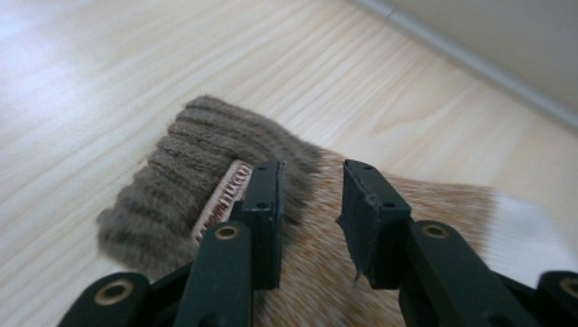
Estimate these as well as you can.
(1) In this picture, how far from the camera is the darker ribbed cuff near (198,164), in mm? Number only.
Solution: 145
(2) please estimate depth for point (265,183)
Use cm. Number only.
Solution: 8.8
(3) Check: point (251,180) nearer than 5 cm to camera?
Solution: No.
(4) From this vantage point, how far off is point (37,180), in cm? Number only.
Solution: 15.1
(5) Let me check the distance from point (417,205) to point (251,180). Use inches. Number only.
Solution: 4.0
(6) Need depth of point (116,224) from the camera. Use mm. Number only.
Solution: 131
